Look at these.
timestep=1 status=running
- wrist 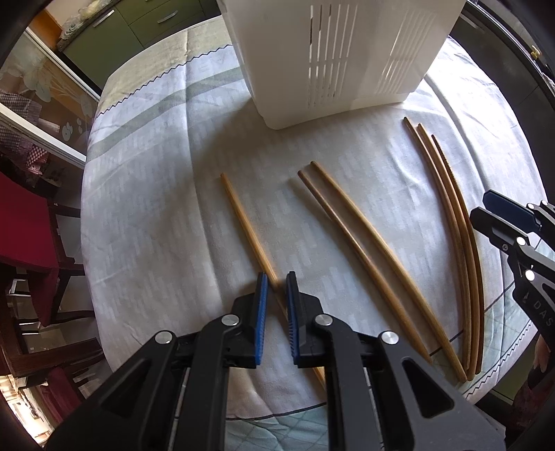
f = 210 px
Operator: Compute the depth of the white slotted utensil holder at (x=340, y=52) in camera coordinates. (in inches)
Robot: 3.1
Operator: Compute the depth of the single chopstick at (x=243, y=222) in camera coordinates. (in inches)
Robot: 5.4
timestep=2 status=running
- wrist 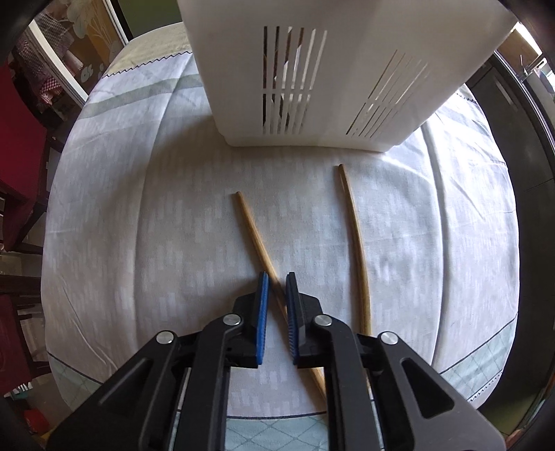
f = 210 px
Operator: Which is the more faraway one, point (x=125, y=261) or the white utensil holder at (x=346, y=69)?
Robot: point (x=125, y=261)
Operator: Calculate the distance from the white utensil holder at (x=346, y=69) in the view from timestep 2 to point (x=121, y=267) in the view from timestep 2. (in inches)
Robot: 7.2
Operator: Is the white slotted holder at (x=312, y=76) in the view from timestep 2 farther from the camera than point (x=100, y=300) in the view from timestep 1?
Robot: no
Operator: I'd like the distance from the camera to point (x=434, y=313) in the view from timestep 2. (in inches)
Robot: 5.1
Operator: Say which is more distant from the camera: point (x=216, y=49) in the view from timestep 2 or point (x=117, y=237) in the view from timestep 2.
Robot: point (x=117, y=237) in the view from timestep 2
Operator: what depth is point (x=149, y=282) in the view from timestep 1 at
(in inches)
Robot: 5.4
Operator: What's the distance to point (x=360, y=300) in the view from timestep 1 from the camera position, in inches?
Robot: 4.8
